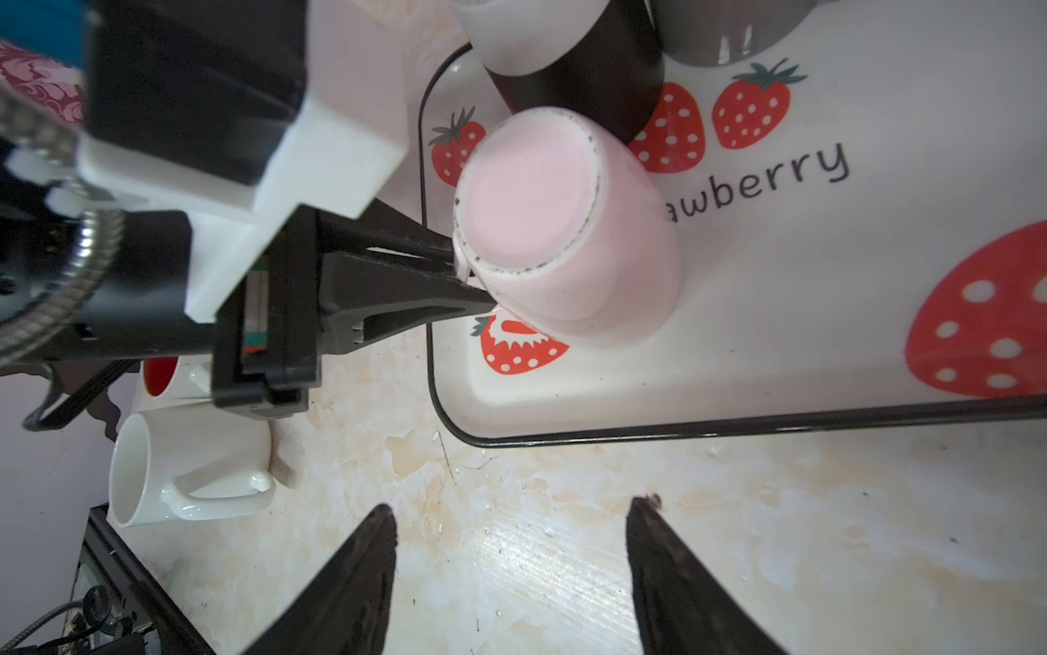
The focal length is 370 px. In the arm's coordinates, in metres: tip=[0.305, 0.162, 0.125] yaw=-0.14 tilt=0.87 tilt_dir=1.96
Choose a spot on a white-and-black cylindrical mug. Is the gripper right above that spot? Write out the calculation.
White-and-black cylindrical mug: pixel (572, 55)
Going straight down, the gripper lands at: (618, 465)
Offset right in the image ≈ 0.013 m, after correcting for the viewing angle (in raw pixels, the point is left of the landing spot)
Offset up in the image ≈ 0.165 m
Image right, in the arm's axes = (cos(yaw), sin(yaw)) = (cos(-0.14), sin(-0.14)) = (0.990, -0.140)
Image up, in the arm's axes = (-sin(yaw), cos(yaw)) = (0.140, 0.990)
Move = offset right × image right + offset up × image up = 0.013 × (0.990, -0.140) + 0.165 × (0.140, 0.990) = (0.036, 0.162) m
New position = tip + move = (0.305, 0.162) + (0.036, 0.162) = (0.341, 0.324) m
Distance to move = √(0.036² + 0.162²) = 0.166 m
Lined up (within 0.02 m)? 0.166 ≥ 0.02, so no
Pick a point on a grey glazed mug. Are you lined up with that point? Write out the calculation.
Grey glazed mug: pixel (714, 33)
Going straight down, the gripper lands at: (618, 465)
Offset right in the image ≈ 0.069 m
Offset up in the image ≈ 0.191 m
Image right, in the arm's axes = (cos(yaw), sin(yaw)) = (cos(-0.14), sin(-0.14)) = (0.990, -0.140)
Image up, in the arm's axes = (-sin(yaw), cos(yaw)) = (0.140, 0.990)
Move = offset right × image right + offset up × image up = 0.069 × (0.990, -0.140) + 0.191 × (0.140, 0.990) = (0.095, 0.179) m
New position = tip + move = (0.305, 0.162) + (0.095, 0.179) = (0.400, 0.341) m
Distance to move = √(0.095² + 0.179²) = 0.203 m
Lined up (within 0.02 m)? 0.203 ≥ 0.02, so no
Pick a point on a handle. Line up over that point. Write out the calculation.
Handle: pixel (191, 508)
Going straight down, the gripper lands at: (618, 465)
Offset right in the image ≈ -0.294 m
Offset up in the image ≈ -0.036 m
Image right, in the arm's axes = (cos(yaw), sin(yaw)) = (cos(-0.14), sin(-0.14)) = (0.990, -0.140)
Image up, in the arm's axes = (-sin(yaw), cos(yaw)) = (0.140, 0.990)
Move = offset right × image right + offset up × image up = -0.294 × (0.990, -0.140) + (-0.036) × (0.140, 0.990) = (-0.296, 0.006) m
New position = tip + move = (0.305, 0.162) + (-0.296, 0.006) = (0.009, 0.168) m
Distance to move = √((-0.296)² + 0.006²) = 0.296 m
Lined up before the move (within 0.02 m)? 0.296 ≥ 0.02, so no
